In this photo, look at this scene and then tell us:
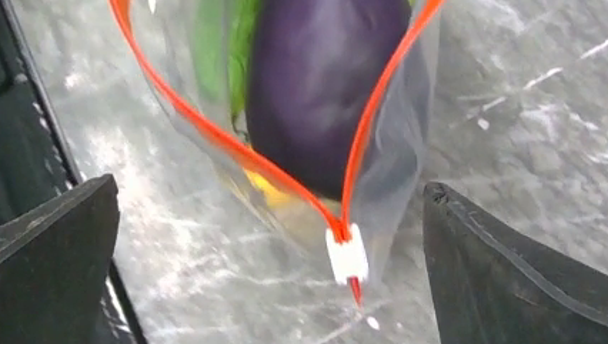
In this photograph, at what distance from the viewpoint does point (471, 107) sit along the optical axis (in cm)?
40.1

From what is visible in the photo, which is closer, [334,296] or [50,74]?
[334,296]

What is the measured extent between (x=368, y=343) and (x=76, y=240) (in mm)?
293

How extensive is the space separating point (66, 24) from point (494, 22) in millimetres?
304

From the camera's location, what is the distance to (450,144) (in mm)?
399

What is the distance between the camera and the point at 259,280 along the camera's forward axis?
15.77 inches

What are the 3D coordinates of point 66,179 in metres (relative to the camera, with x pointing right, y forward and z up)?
(-0.164, 0.424, -0.004)

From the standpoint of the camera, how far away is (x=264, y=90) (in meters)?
0.237

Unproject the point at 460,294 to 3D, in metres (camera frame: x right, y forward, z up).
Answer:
(0.029, 0.117, -0.022)

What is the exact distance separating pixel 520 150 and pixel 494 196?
0.034 m

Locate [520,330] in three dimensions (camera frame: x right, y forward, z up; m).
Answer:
(0.030, 0.088, -0.022)

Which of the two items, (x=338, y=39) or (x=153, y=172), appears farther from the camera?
(x=153, y=172)

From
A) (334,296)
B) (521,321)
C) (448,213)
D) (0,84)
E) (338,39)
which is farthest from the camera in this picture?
(0,84)

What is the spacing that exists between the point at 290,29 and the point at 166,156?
0.214 m

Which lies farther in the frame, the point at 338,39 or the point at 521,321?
the point at 338,39

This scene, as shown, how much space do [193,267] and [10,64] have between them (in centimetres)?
20.1

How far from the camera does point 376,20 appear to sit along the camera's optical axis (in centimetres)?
22.5

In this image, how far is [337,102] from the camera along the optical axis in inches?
8.83

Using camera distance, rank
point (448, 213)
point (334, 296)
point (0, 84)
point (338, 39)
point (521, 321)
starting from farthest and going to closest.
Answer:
point (0, 84)
point (334, 296)
point (338, 39)
point (448, 213)
point (521, 321)

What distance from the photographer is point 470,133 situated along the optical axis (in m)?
0.399

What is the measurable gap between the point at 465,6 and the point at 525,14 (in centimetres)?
3.9

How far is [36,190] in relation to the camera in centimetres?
42.4

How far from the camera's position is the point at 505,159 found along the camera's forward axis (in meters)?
0.394
